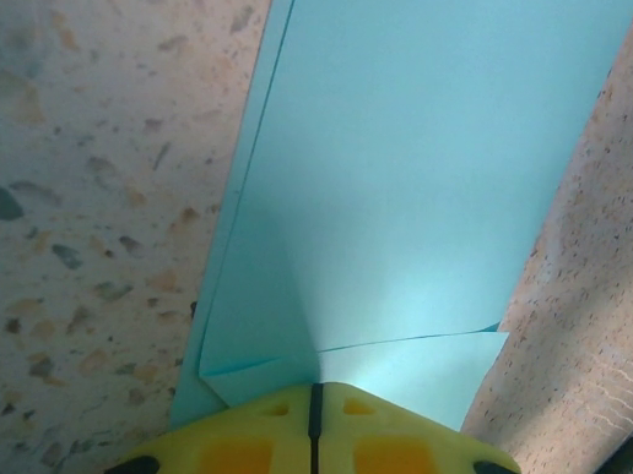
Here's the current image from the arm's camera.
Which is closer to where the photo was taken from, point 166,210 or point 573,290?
point 166,210
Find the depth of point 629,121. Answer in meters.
0.143 m
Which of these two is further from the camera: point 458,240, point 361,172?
point 458,240
